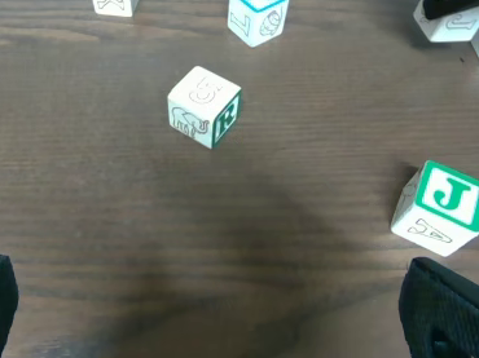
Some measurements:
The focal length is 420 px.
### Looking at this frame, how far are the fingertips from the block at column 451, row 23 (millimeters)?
252 mm

